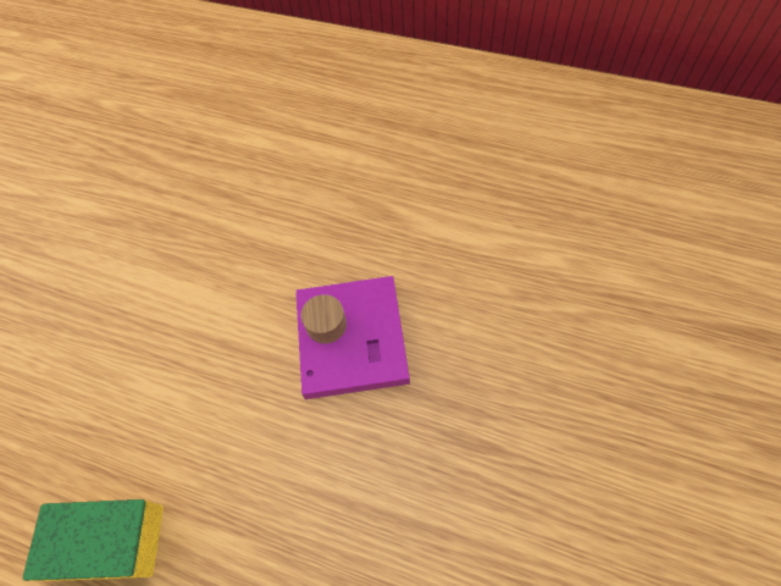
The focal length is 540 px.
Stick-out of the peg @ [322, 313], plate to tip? 2.5 cm.
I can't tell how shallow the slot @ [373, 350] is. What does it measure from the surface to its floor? 0.9 cm.
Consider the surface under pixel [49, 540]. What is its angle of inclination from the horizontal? 0°.
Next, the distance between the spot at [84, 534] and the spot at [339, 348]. 25.4 cm.
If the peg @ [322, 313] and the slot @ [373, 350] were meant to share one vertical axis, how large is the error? 5.5 cm.
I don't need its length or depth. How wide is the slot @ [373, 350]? 1.2 cm.
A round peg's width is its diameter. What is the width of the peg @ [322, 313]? 4.0 cm.
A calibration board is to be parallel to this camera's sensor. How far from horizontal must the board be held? 28°.
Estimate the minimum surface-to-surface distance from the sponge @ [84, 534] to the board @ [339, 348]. 15.0 cm.
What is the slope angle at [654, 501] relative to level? 0°.
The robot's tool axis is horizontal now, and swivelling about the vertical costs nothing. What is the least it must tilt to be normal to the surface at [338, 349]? 90°.
